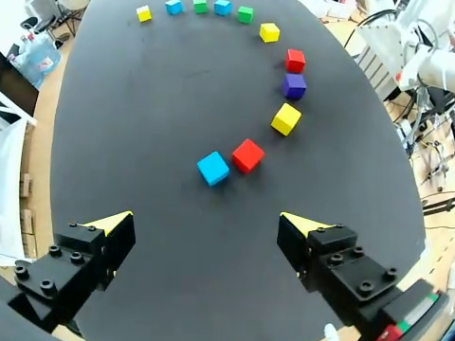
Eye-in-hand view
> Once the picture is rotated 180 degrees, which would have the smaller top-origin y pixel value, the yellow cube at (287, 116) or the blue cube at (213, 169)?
The blue cube.
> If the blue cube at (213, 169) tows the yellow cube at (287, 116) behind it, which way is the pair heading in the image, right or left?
Left.
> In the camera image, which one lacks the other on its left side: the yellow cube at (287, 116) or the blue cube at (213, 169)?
The blue cube.
